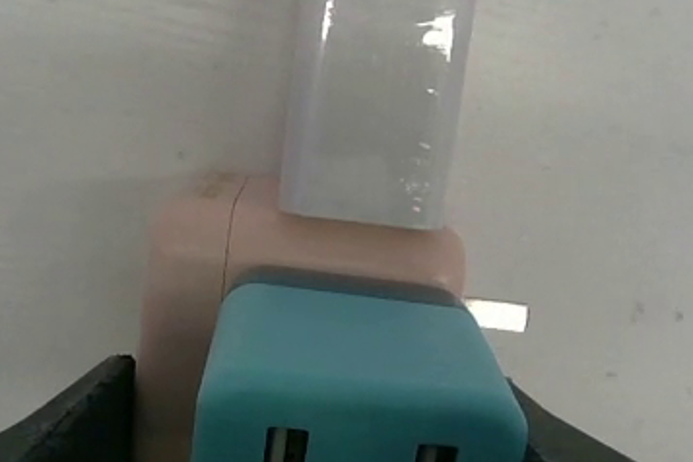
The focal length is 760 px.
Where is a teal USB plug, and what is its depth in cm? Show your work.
Location: (362, 435)
Edges: (197, 411), (525, 441)
Span in pixels = sqrt((525 - 197)^2 + (441 - 411)^2) = 329 px
Physical span: about 4.2 cm
Depth = focal length * physical span / span in pixels = 760 * 4.2 / 329 = 9.7 cm
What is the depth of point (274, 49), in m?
0.18
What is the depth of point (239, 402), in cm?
9.7
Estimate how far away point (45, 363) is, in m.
0.18
